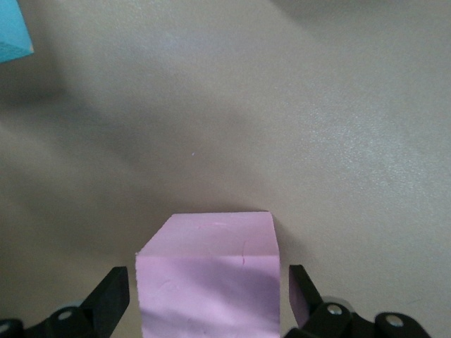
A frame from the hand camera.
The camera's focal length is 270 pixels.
**Question:** tool tip to the pink block at [208, 282], distance please
**Answer:** 4.8 centimetres

